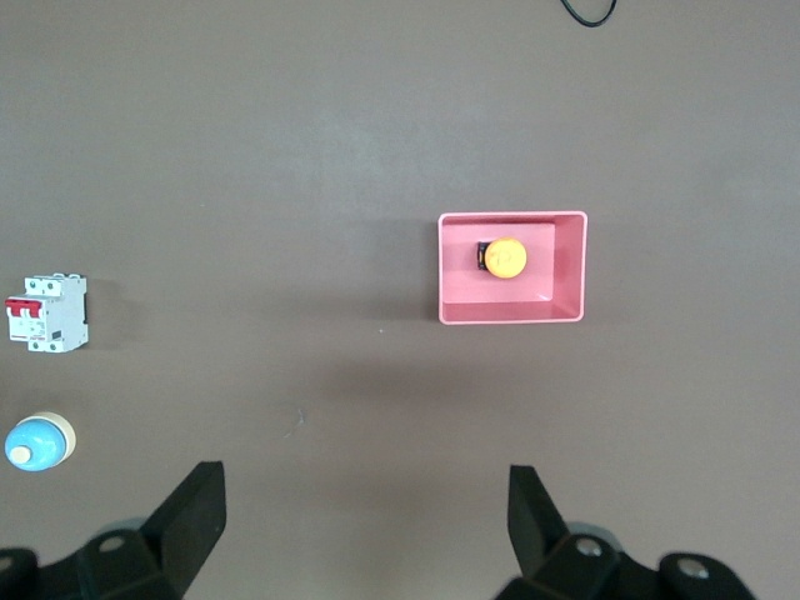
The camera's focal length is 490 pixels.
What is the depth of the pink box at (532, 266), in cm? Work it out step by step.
Real span ≈ 15.1 cm
Opposite edges: (439, 268), (584, 266)
Apparent span = √((584 − 439)² + (268 − 266)²) = 145 px
Depth = focal length × real span ÷ apparent span = 490 × 15.1 ÷ 145 = 51.0 cm
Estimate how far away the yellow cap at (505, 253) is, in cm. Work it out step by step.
Real span ≈ 3.7 cm
Opposite edges: (505, 238), (505, 278)
Apparent span = 278 − 238 = 40 px
Depth = focal length × real span ÷ apparent span = 490 × 3.7 ÷ 40 = 45.3 cm
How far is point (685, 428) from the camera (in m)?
0.576
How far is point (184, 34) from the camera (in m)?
0.494
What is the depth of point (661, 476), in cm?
58.5
